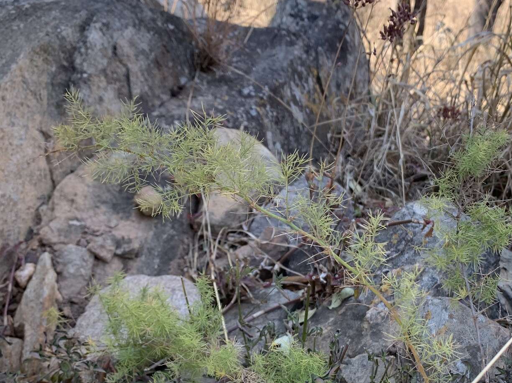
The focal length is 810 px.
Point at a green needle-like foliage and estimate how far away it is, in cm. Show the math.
Location: (170, 155)
Endpoints: (54, 132), (290, 181)
Size in pixels = sqrt((290 - 54)^2 + (181 - 132)^2) = 241 px
Real size ≈ 24.2 cm
Distance = focal length * real size / size in pixels = 810 * 24.2 / 241 = 81.3 cm
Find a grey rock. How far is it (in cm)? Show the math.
Location: (281, 78)
Endpoints: (162, 124), (360, 40)
Size in pixels = sqrt((360 - 162)^2 + (124 - 40)^2) = 215 px
Real size ≈ 39.8 cm
Distance = focal length * real size / size in pixels = 810 * 39.8 / 215 = 149.9 cm
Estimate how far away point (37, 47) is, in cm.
118.3
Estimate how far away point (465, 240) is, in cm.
89.7
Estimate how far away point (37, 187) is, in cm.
118.4
